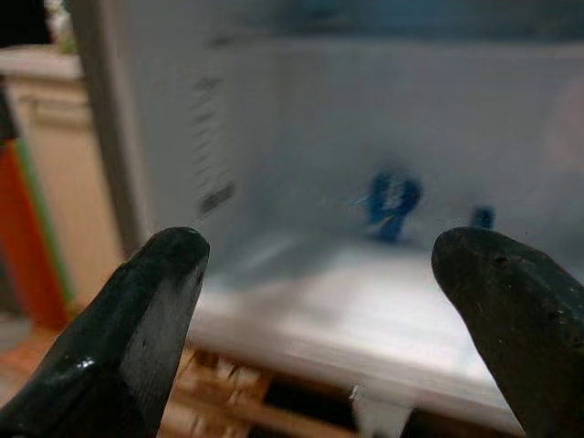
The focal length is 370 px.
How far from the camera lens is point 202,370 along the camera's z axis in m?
0.29

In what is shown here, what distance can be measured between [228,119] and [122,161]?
127 mm

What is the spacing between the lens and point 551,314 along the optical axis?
0.06m

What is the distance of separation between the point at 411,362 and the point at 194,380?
0.16m

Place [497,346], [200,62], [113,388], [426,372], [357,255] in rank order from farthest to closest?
1. [357,255]
2. [200,62]
3. [426,372]
4. [497,346]
5. [113,388]

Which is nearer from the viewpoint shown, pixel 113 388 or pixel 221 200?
pixel 113 388

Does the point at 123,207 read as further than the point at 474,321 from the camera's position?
Yes

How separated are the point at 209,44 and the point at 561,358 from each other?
30.3 cm

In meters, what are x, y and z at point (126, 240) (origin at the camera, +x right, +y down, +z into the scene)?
(-0.120, 0.019, 0.267)

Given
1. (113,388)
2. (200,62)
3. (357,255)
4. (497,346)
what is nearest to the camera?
(113,388)

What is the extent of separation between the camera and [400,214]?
1.135 ft

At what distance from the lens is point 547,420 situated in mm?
66

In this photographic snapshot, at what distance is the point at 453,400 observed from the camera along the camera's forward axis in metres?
0.23

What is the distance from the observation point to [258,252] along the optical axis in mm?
356

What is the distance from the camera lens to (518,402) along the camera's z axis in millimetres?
73

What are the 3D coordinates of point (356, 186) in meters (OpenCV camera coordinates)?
(0.067, -0.029, 0.384)

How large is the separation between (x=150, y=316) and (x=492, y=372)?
0.241 feet

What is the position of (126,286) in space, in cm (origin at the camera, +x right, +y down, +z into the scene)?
(-3.0, 1.3, 6.7)

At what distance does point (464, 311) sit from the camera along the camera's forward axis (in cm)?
8.9

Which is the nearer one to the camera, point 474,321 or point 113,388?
point 113,388

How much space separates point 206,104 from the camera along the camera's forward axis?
0.30 meters

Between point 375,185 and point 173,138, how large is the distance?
188mm

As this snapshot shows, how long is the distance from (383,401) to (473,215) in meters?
0.20
